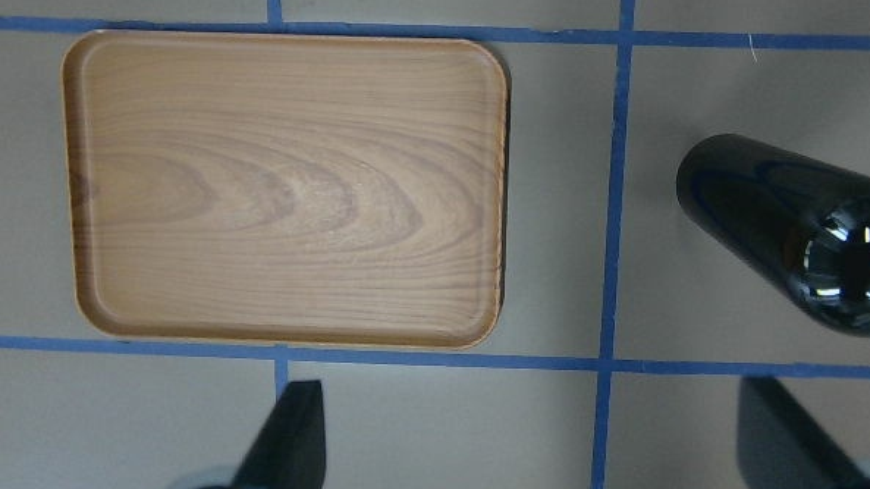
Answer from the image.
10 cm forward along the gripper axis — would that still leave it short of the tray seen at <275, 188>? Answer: Yes.
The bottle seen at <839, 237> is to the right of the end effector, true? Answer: Yes.
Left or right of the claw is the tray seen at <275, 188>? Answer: Left.
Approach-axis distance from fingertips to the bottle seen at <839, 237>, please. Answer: 13.1 cm.
